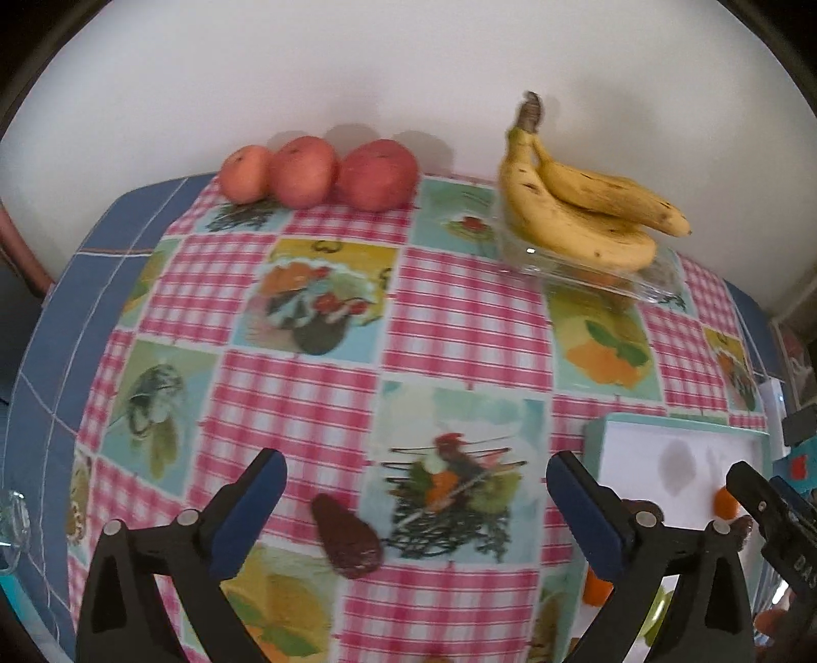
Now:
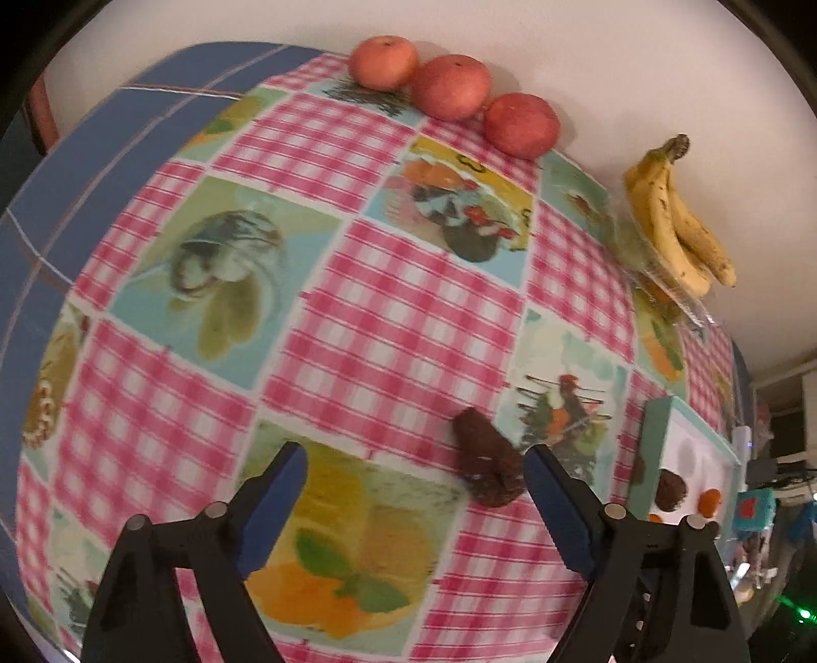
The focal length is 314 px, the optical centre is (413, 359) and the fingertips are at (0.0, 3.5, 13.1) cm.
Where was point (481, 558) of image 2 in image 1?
[375, 619]
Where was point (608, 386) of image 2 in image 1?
[515, 428]
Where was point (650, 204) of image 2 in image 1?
[513, 197]
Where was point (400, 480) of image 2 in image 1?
[283, 554]
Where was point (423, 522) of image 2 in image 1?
[310, 587]
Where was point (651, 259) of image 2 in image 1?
[543, 258]
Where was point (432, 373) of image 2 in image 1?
[295, 466]
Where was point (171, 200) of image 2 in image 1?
[120, 364]
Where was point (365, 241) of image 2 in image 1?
[234, 368]
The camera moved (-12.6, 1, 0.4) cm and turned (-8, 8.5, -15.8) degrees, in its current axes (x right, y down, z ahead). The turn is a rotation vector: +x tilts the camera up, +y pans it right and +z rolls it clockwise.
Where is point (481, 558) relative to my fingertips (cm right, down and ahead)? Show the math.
Same point in image 1: (375, 619)
Lens distortion: too large to triangulate
Depth ≈ 15.3 cm
Right of the camera ≈ 3.9 cm
Down from the camera ≈ 11.6 cm
From the fingertips = (right, down, depth) − fingertips = (3.9, 11.6, 15.3) − (0.0, 3.5, 13.1) = (3.9, 8.1, 2.2) cm
Would closing now pinch that exact spot? no
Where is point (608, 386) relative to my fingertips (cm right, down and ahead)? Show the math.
Same point in image 1: (515, 428)
Lens distortion: too large to triangulate
Depth ≈ 21.1 cm
Right of the camera ≈ 15.3 cm
Down from the camera ≈ 2.1 cm
From the fingertips = (right, down, depth) − fingertips = (15.3, 2.1, 21.1) − (0.0, 3.5, 13.1) = (15.3, -1.4, 8.0) cm
Would closing now pinch that exact spot? no
